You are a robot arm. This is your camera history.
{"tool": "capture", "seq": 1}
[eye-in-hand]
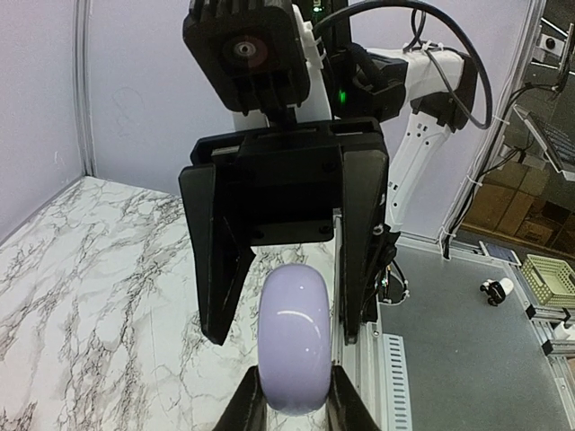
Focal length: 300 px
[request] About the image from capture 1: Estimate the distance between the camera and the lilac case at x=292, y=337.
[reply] 7.6 centimetres
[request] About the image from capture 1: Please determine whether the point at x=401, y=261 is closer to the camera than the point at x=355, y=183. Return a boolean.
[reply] False
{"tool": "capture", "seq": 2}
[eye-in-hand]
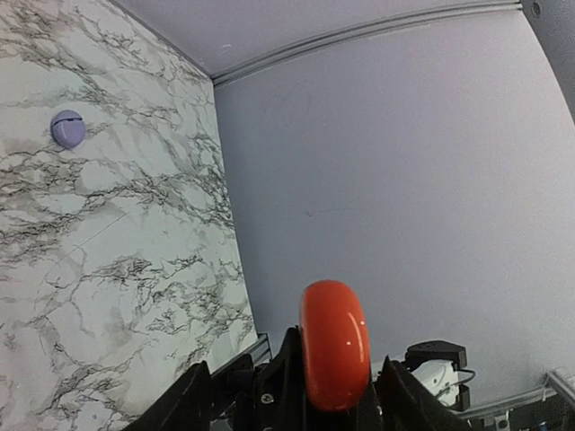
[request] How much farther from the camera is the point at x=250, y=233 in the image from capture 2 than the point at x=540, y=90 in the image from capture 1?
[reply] 32.4 centimetres
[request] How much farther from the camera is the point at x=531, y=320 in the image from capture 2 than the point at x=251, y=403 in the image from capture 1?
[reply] 48.7 centimetres
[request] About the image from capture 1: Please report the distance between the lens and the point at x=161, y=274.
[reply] 50.0 centimetres
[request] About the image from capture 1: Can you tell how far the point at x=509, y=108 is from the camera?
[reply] 51.0 centimetres
